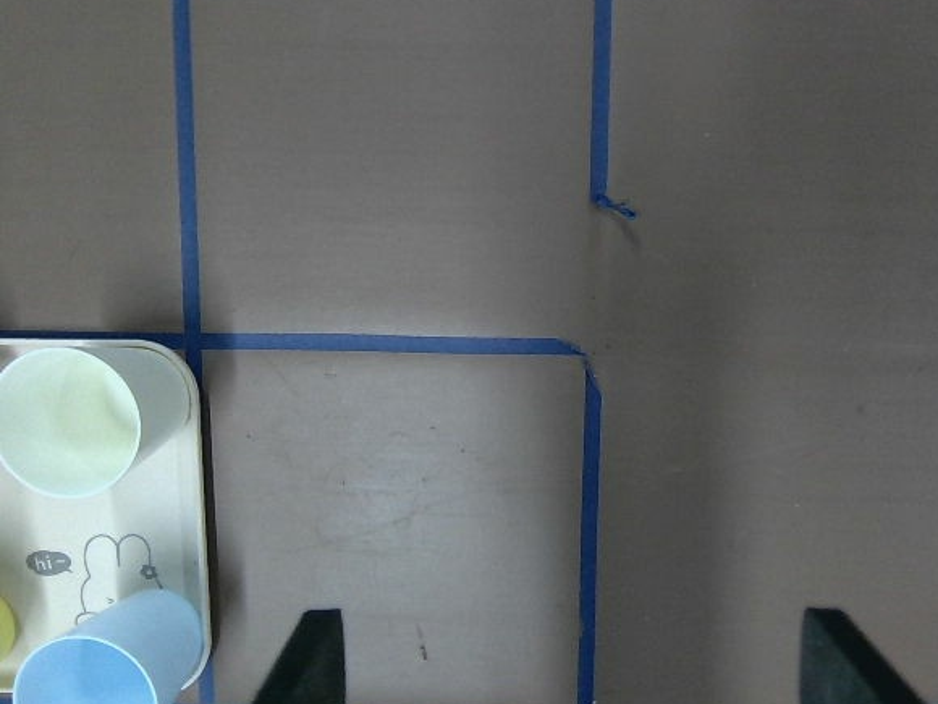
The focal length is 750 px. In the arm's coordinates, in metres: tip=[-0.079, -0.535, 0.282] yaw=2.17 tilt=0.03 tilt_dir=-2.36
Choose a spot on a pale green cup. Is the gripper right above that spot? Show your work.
Pale green cup: at (63, 423)
Spot straight below the gripper: (549, 411)
Offset right in the image ≈ -0.286 m
Offset up in the image ≈ 0.002 m
Image right, in the arm's axes = (cos(yaw), sin(yaw)) = (cos(2.17), sin(2.17)) = (-0.564, 0.826)
Image up, in the arm's axes = (-sin(yaw), cos(yaw)) = (-0.826, -0.564)
Move = offset right × image right + offset up × image up = -0.286 × (-0.564, 0.826) + 0.002 × (-0.826, -0.564) = (0.160, -0.237) m
New position = tip + move = (-0.079, -0.535) + (0.160, -0.237) = (0.081, -0.772) m
Length of the move = √(0.160² + (-0.237)²) = 0.286 m
Lined up (within 0.02 m)? 0.286 ≥ 0.02, so no
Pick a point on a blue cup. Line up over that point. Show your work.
Blue cup: at (97, 693)
Spot straight below the gripper: (549, 411)
Offset right in the image ≈ -0.267 m
Offset up in the image ≈ -0.155 m
Image right, in the arm's axes = (cos(yaw), sin(yaw)) = (cos(2.17), sin(2.17)) = (-0.564, 0.826)
Image up, in the arm's axes = (-sin(yaw), cos(yaw)) = (-0.826, -0.564)
Move = offset right × image right + offset up × image up = -0.267 × (-0.564, 0.826) + (-0.155) × (-0.826, -0.564) = (0.279, -0.133) m
New position = tip + move = (-0.079, -0.535) + (0.279, -0.133) = (0.200, -0.668) m
Length of the move = √(0.279² + (-0.133)²) = 0.309 m
Already lined up (within 0.02 m)? 0.309 ≥ 0.02, so no
